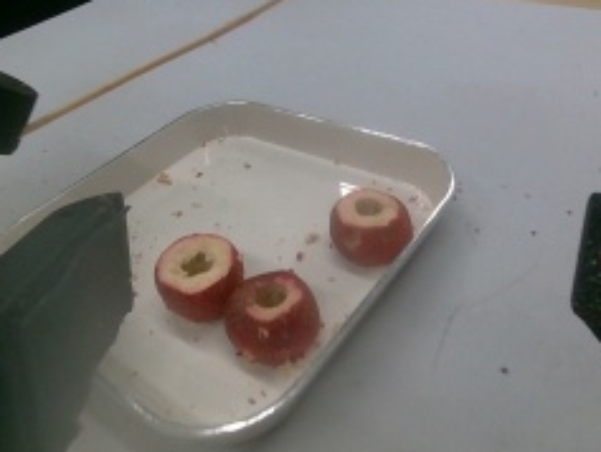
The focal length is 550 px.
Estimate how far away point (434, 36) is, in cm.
36.9
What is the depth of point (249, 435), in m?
0.146
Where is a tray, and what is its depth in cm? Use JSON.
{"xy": [239, 173], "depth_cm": 26.4}
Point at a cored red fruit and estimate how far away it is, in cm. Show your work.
Pixel: (272, 313)
Endpoints: (258, 278), (286, 362)
Size in pixels = √((286 - 258)² + (362 - 278)²) = 89 px
Physical size ≈ 2.8 cm
Distance = focal length × physical size / size in pixels = 550 × 2.8 / 89 = 17.3 cm
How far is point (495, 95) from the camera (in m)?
0.295
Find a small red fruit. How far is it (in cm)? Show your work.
Pixel: (199, 265)
Endpoints: (177, 311), (217, 237)
Size in pixels = √((217 - 177)² + (311 - 237)²) = 84 px
Physical size ≈ 2.9 cm
Distance = focal length × physical size / size in pixels = 550 × 2.9 / 84 = 19.0 cm
